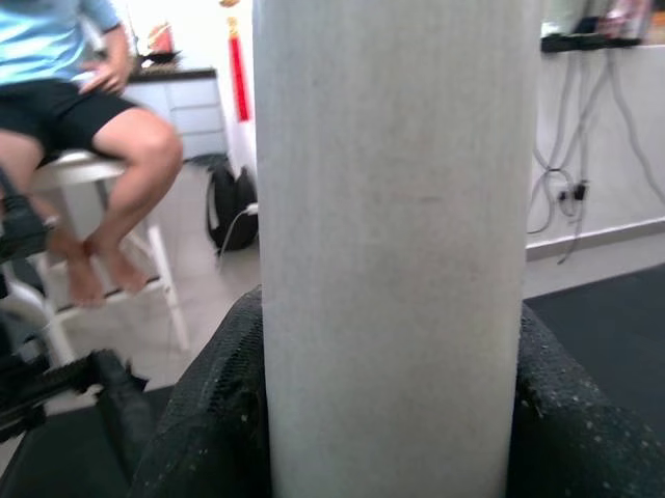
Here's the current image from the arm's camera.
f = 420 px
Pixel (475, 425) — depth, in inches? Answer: 2.3 inches
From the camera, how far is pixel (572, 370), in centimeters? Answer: 6.3 centimeters
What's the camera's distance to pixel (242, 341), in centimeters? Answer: 6.8 centimeters
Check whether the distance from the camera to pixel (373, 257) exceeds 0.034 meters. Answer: yes
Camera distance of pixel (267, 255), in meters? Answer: 0.059 meters
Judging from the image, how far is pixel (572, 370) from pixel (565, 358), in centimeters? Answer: 0.3 centimeters
